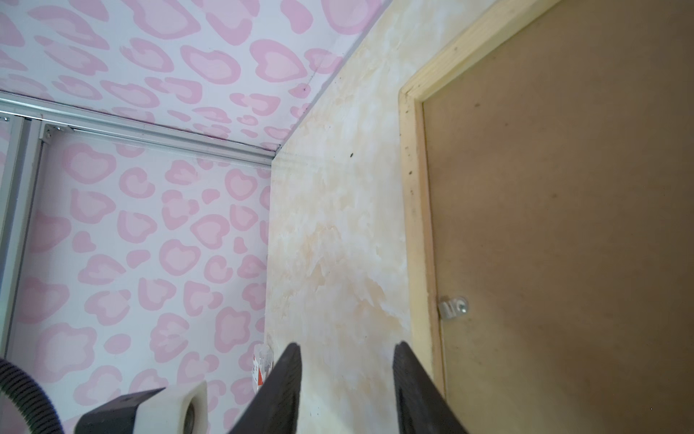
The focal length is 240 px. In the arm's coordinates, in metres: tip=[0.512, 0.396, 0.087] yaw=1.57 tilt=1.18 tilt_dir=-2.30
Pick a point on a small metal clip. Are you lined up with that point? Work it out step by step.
Small metal clip: pixel (454, 307)
Going straight down, the gripper lands at: (451, 334)
Offset right in the image ~ 0.004 m
Offset up in the image ~ 0.012 m
Image right, in the arm's axes = (cos(yaw), sin(yaw)) = (cos(1.57), sin(1.57)) = (0.001, 1.000)
Image up, in the arm's axes = (-sin(yaw), cos(yaw)) = (-1.000, 0.001)
Move = offset right * image right + offset up * image up = 0.004 * (0.001, 1.000) + 0.012 * (-1.000, 0.001) = (-0.012, 0.004) m
New position = tip + move = (0.512, 0.396) + (-0.012, 0.004) = (0.500, 0.400) m
Length of the move = sqrt((-0.012)**2 + 0.004**2) = 0.013 m
Lined up (within 0.02 m)? 0.013 < 0.02, so yes
